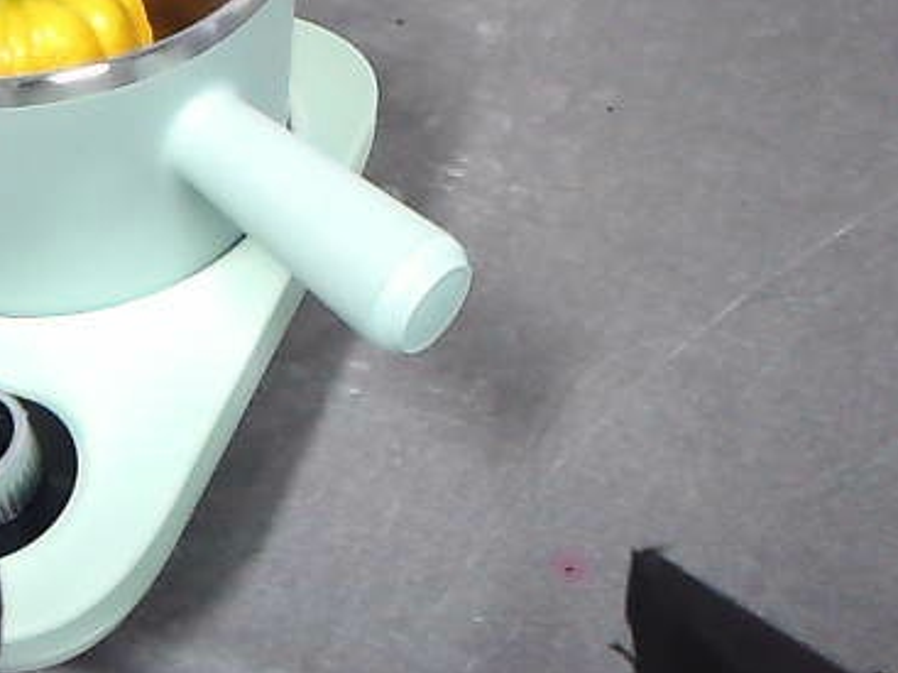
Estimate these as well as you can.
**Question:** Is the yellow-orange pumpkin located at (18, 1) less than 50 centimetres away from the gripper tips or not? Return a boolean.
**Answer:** true

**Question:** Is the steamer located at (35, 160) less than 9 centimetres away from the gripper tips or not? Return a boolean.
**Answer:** false

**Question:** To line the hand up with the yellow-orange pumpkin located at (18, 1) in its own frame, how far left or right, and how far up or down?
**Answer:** left by 8.8 centimetres / up by 4.3 centimetres

